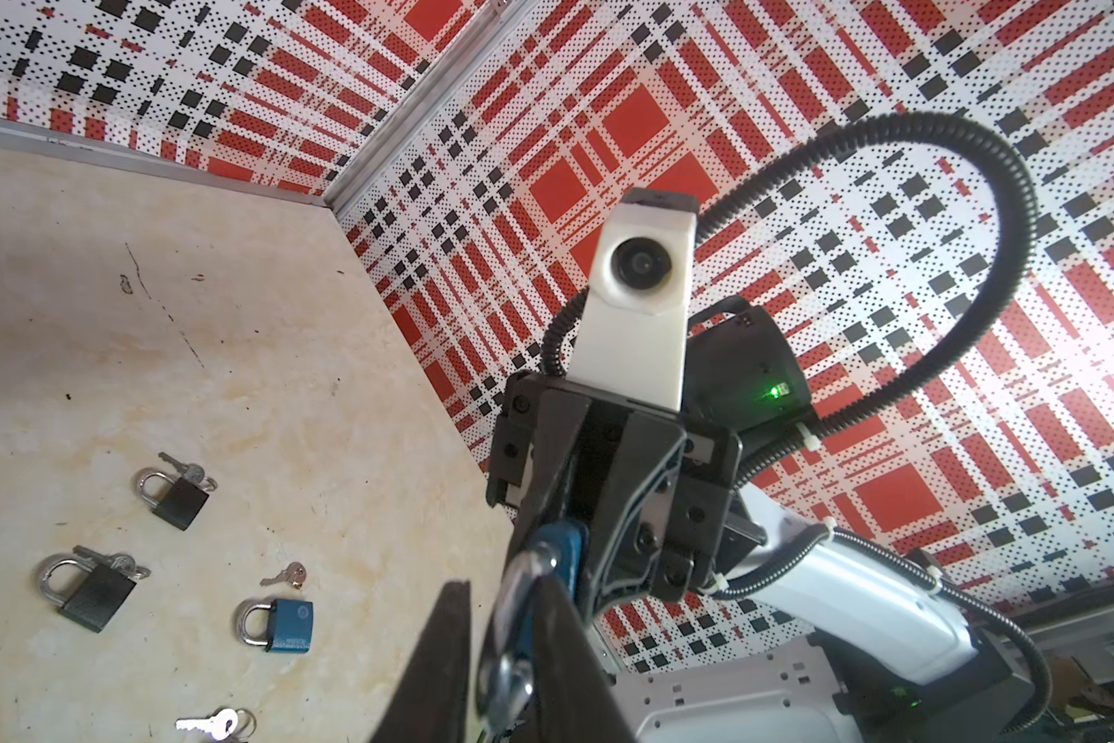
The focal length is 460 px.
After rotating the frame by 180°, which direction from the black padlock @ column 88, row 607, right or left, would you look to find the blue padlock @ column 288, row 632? Left.
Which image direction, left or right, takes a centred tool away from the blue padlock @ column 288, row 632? Right.
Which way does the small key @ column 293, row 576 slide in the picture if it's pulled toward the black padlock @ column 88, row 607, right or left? Left.
